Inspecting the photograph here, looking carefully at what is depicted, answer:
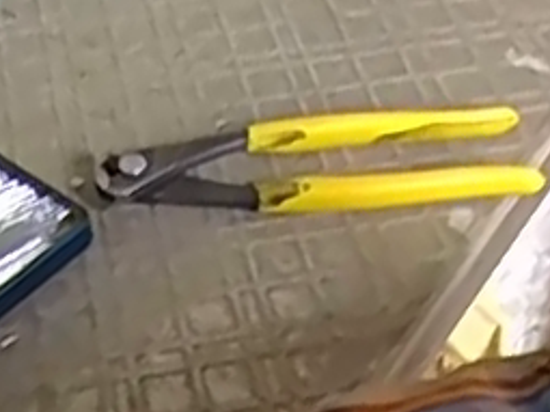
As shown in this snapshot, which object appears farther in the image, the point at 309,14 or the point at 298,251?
the point at 309,14

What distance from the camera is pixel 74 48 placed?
537 millimetres

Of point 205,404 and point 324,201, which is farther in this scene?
point 324,201

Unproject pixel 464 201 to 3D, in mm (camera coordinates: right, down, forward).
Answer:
(72, -2, 472)

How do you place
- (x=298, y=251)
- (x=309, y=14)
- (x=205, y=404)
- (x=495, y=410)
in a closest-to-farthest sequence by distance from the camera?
(x=495, y=410) < (x=205, y=404) < (x=298, y=251) < (x=309, y=14)

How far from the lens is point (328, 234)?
459 millimetres

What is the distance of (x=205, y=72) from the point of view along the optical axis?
525 mm

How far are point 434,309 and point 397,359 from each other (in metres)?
0.02

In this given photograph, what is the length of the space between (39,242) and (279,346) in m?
0.10

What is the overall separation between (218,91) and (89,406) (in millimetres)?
167

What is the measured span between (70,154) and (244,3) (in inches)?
4.84

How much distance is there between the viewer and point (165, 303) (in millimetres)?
438

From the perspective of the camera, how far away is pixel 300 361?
16.49 inches

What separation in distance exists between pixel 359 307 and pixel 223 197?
7.1 cm

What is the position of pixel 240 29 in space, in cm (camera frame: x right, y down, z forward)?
(-1.5, -7.9, 54.6)

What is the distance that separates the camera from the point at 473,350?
0.96 m

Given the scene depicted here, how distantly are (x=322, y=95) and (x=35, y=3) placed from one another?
147 millimetres

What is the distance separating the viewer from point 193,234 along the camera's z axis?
1.516 ft

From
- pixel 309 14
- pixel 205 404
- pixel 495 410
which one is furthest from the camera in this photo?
pixel 309 14

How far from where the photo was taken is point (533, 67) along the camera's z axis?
0.53 meters

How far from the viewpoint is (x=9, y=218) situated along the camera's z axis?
0.45 meters

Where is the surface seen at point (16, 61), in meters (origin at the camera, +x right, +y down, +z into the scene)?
(-0.114, -0.064, 0.530)
